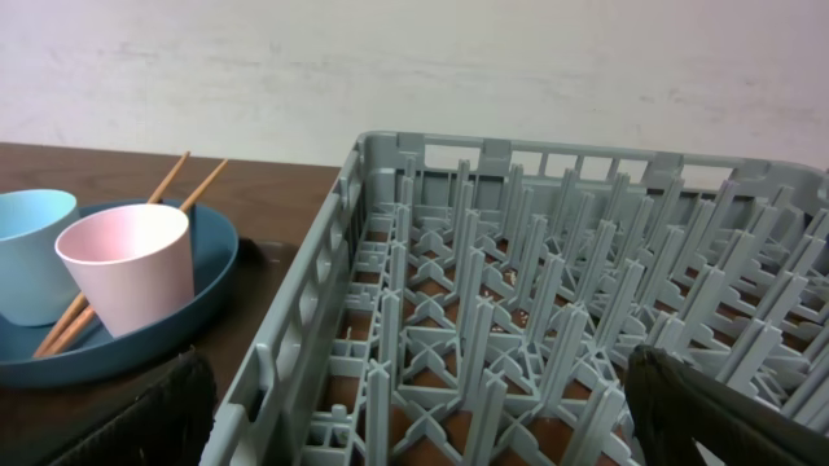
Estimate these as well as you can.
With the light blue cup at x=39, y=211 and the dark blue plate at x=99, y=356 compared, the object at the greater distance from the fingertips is the light blue cup.
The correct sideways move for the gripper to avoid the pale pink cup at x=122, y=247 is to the right.
